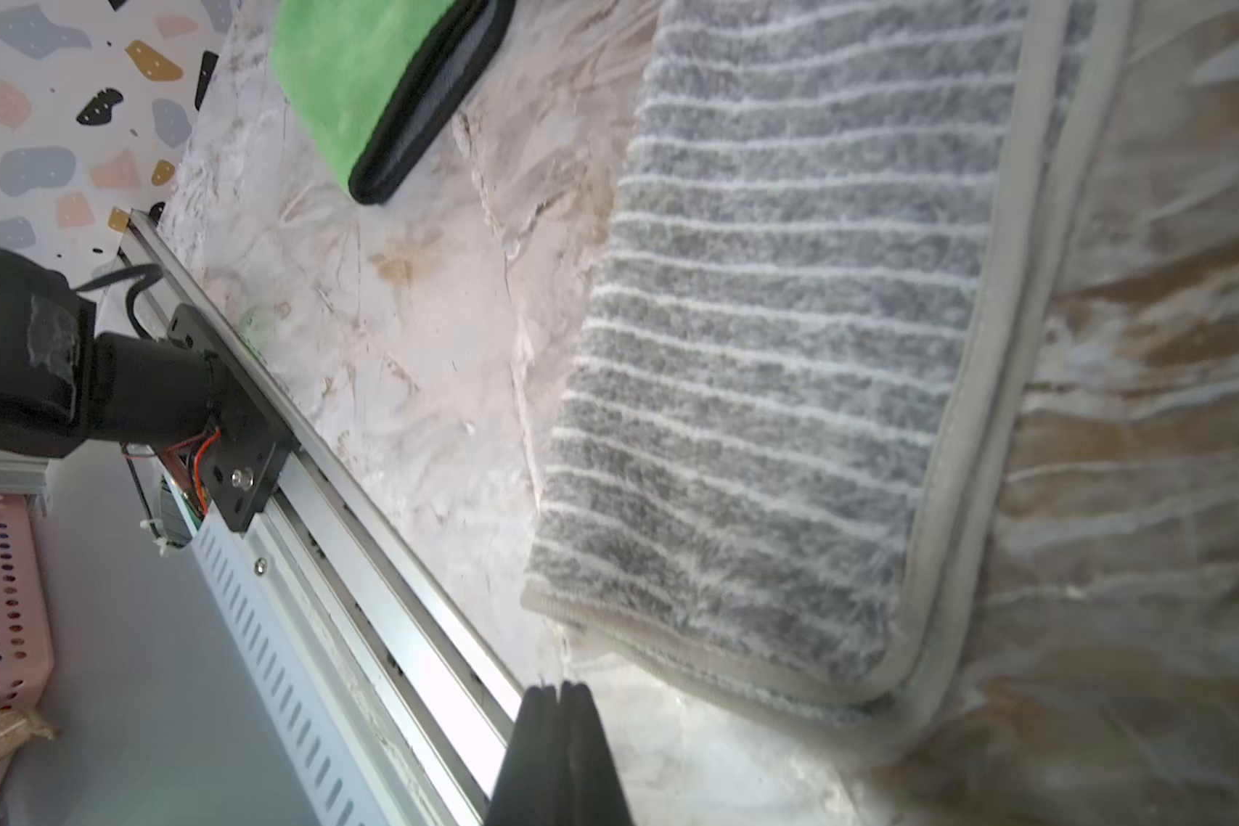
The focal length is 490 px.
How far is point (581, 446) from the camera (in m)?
0.178
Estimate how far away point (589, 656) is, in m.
0.175
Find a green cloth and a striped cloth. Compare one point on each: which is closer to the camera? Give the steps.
Green cloth: at (345, 49), depth ≈ 28.0 cm
Striped cloth: at (790, 279), depth ≈ 15.0 cm
Depths: 15.0 < 28.0
Answer: striped cloth
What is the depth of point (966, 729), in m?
0.121
